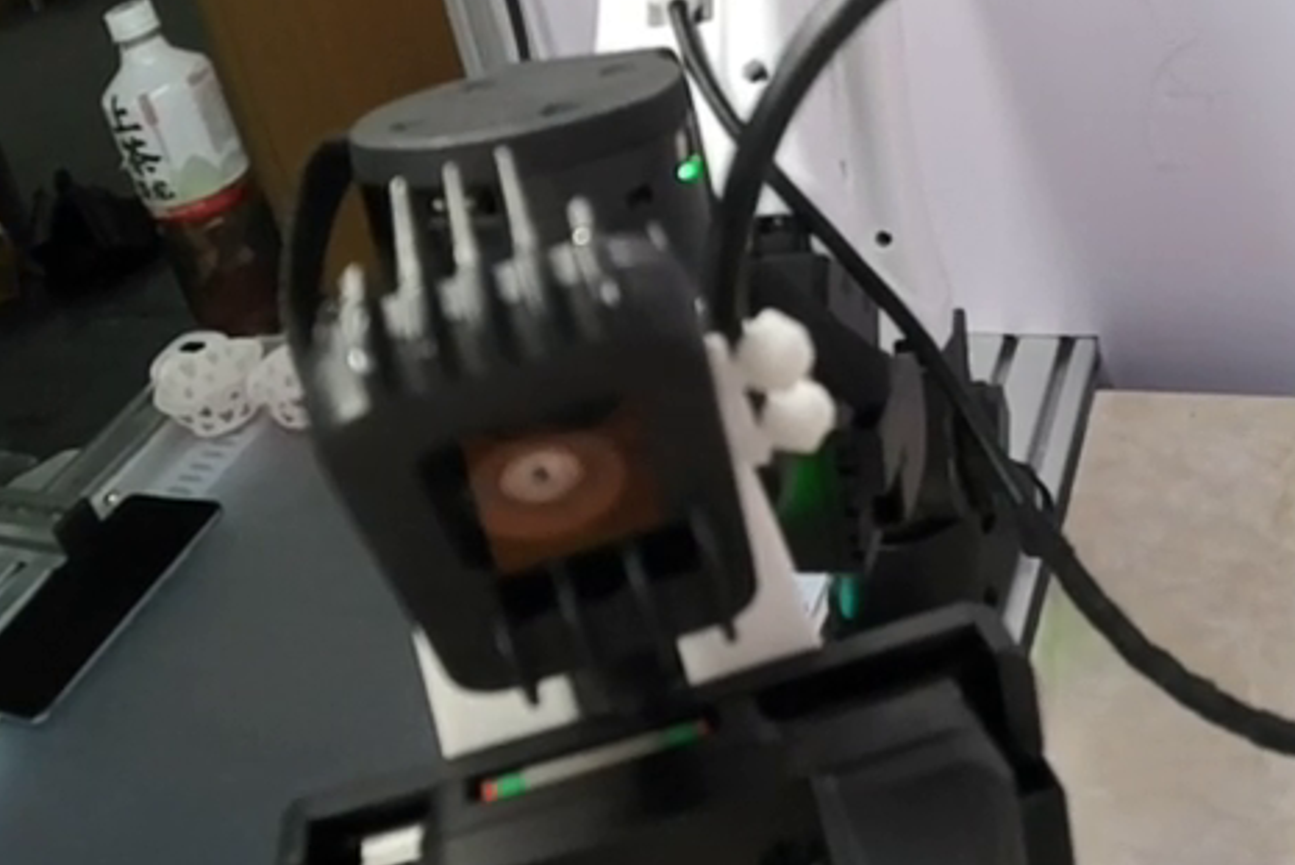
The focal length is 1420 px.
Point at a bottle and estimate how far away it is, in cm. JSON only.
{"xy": [170, 115], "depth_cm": 82.8}
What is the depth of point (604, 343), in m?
0.116
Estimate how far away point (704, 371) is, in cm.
12.3
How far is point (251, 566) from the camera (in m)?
0.701
